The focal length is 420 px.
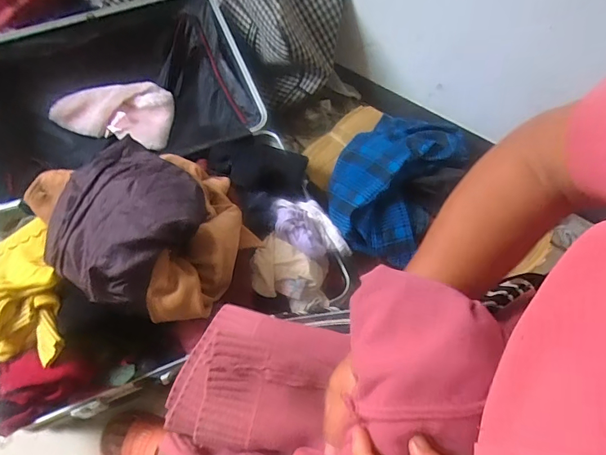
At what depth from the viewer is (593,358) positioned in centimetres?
23.0

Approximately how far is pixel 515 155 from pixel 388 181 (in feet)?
1.380

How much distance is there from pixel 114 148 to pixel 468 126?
2.826ft

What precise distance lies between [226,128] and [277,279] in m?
0.503

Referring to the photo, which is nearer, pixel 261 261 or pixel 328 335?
pixel 328 335

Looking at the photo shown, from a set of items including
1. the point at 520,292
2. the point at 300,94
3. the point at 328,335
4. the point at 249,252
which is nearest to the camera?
the point at 328,335

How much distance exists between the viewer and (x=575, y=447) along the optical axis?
23.0 centimetres

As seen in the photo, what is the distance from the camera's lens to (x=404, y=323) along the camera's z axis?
0.998 feet

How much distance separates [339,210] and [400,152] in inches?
6.27

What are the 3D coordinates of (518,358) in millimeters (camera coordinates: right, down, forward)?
(139, 85, 268)

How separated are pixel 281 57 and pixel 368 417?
907 millimetres

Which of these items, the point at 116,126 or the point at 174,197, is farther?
the point at 116,126

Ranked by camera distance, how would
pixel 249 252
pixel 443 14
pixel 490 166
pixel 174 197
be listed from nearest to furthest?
pixel 490 166 < pixel 174 197 < pixel 249 252 < pixel 443 14

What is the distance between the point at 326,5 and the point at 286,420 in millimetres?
956

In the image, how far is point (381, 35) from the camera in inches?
42.56

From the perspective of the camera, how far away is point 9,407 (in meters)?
0.640

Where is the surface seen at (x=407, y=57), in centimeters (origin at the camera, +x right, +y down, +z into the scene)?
(27.3, -44.4, 108.4)

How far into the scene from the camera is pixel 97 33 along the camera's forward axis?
1.055 meters

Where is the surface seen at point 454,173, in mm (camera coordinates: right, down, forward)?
(291, -104, 798)

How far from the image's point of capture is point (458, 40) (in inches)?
35.63

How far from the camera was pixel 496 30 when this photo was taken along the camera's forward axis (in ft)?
2.771

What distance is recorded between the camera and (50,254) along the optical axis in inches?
25.14

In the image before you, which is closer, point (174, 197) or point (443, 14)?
point (174, 197)
